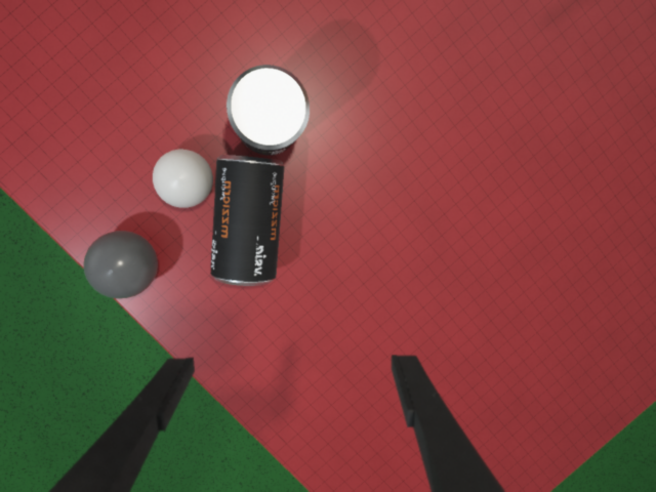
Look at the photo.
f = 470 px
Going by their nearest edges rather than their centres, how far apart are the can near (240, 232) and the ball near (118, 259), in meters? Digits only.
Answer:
0.05
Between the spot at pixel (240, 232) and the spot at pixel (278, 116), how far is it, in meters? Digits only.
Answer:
0.12
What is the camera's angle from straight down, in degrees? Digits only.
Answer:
11
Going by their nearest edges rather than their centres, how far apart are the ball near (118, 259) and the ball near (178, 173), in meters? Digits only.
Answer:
0.04
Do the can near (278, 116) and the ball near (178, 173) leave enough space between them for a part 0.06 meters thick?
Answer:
No
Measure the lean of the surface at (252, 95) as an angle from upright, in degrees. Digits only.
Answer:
90
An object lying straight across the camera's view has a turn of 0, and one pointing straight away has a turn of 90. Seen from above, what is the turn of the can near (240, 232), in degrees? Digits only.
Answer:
85
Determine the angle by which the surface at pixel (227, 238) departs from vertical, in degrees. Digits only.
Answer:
59
